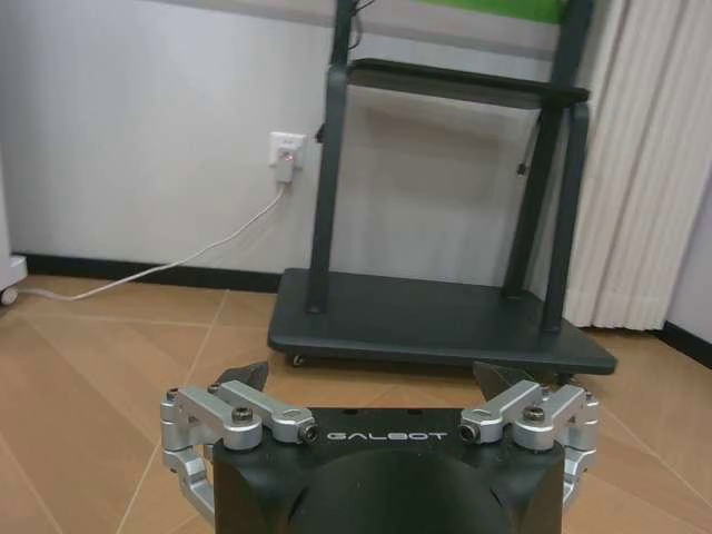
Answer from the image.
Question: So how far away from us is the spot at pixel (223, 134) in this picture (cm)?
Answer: about 108.4 cm

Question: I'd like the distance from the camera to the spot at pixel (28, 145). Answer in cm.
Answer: about 104.6 cm

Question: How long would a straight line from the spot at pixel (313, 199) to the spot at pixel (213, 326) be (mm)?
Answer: about 413 mm

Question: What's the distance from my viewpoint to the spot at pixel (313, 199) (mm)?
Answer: about 1149 mm

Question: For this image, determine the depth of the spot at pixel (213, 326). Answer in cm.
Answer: about 98.1 cm

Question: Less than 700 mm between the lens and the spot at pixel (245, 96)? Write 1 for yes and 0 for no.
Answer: 0

